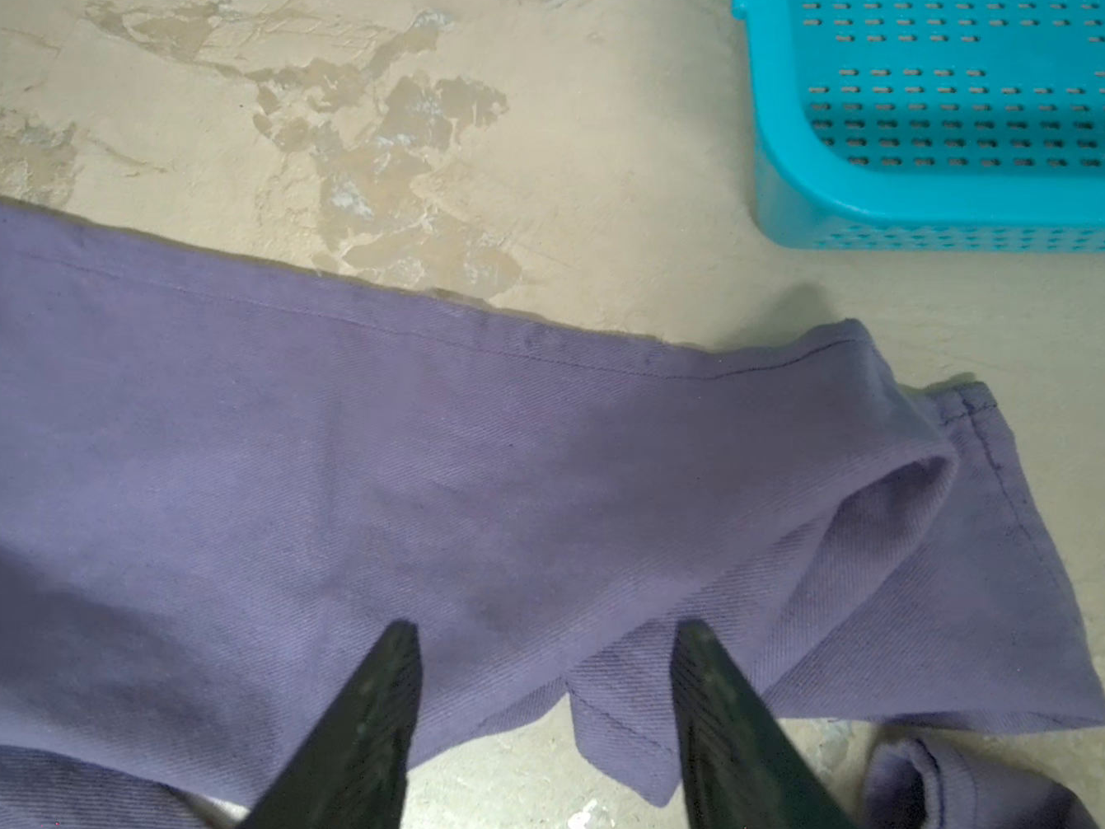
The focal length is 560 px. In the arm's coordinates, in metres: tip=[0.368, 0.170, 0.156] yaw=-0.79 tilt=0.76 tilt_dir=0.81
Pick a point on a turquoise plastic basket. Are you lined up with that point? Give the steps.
Turquoise plastic basket: at (1046, 43)
Where the gripper would land if lowered vertically: (557, 590)
Gap right in the image ≈ 0.242 m
Gap up in the image ≈ 0.236 m
Image right, in the arm's axes = (cos(yaw), sin(yaw)) = (cos(-0.79), sin(-0.79)) = (0.704, -0.710)
Image up, in the arm's axes = (-sin(yaw), cos(yaw)) = (0.710, 0.704)
Move = gap right × image right + gap up × image up = 0.242 × (0.704, -0.710) + 0.236 × (0.710, 0.704) = (0.338, -0.006) m
Target = tip + move = (0.368, 0.170) + (0.338, -0.006) = (0.706, 0.164) m
Length of the move = √(0.338² + (-0.006)²) = 0.338 m
Lined up (within 0.02 m)? 0.338 ≥ 0.02, so no
